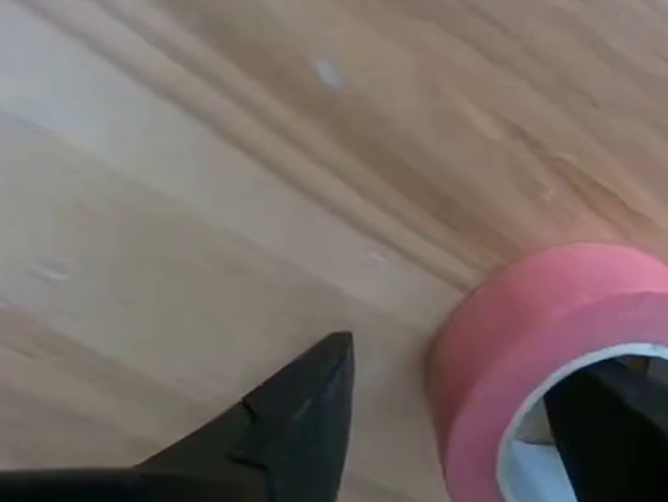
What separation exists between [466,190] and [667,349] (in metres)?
0.05

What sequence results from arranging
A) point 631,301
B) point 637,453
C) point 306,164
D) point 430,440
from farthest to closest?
point 430,440 → point 306,164 → point 631,301 → point 637,453

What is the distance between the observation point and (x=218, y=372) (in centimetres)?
12.5

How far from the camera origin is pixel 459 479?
0.10 metres

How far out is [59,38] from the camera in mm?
101

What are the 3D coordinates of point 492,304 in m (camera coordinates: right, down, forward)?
(0.033, 0.011, 0.105)

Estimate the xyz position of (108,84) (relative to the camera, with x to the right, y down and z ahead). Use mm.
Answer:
(-41, -31, 103)

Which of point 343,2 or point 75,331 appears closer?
point 343,2

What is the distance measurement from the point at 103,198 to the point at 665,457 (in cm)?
10.6

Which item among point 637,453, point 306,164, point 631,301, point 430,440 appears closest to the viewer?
point 637,453

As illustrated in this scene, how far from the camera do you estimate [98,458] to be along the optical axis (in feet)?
0.44

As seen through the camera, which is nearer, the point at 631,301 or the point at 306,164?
the point at 631,301

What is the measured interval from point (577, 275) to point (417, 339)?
1.60 inches

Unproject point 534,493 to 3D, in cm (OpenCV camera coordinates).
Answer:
(4.2, 5.1, 10.4)

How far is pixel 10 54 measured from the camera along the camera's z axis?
0.10 meters

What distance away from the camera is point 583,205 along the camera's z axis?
110mm

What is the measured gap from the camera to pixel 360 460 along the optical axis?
5.27 inches

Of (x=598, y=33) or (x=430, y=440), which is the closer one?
(x=598, y=33)

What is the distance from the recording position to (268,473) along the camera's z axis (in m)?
0.06

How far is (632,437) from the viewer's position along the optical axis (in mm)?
66

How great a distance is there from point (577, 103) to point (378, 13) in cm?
4.4
